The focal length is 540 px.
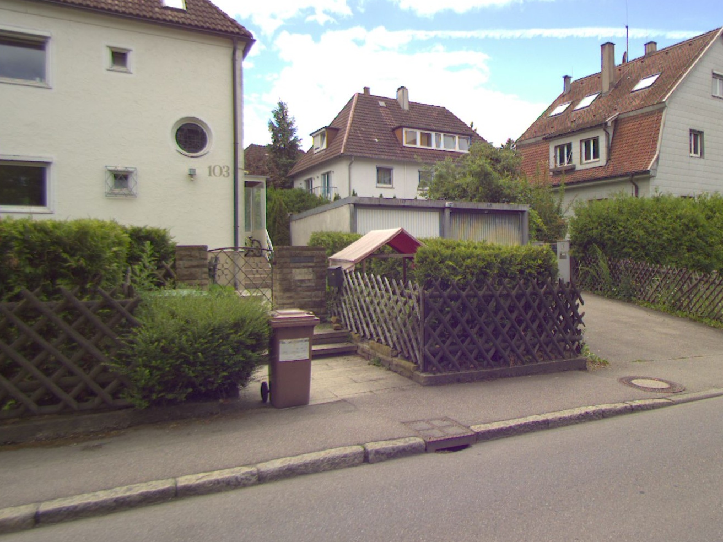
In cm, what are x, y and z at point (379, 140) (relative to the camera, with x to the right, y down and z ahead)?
(120, -792, 3405)

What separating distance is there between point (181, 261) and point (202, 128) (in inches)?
321

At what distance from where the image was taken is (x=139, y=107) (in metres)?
14.4

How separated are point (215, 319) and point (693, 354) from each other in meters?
7.26

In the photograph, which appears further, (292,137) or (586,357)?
(292,137)

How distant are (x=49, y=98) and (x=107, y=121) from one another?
122cm

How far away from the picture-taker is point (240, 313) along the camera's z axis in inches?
213

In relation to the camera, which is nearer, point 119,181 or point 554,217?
point 119,181

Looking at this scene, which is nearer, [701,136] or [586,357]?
[586,357]

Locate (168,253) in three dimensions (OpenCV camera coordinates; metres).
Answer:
(-2.69, -0.24, 8.12)

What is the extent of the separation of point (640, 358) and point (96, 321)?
7.03 metres

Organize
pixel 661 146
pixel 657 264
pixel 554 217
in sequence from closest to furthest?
pixel 657 264 < pixel 554 217 < pixel 661 146

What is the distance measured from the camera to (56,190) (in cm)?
1380

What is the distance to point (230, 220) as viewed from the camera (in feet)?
50.4

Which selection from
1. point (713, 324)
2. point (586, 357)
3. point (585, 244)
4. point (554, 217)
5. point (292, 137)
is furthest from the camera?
point (292, 137)

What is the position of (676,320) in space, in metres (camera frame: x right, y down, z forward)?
(6.61, 1.02, 10.71)

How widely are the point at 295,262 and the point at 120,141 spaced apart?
7612mm

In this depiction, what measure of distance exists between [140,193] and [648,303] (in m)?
12.9

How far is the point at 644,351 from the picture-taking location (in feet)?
27.3

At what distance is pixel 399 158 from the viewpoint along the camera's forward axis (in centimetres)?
3393

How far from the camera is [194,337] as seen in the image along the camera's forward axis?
512cm

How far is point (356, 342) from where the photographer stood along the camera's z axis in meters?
8.03

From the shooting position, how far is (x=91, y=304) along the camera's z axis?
4934 mm
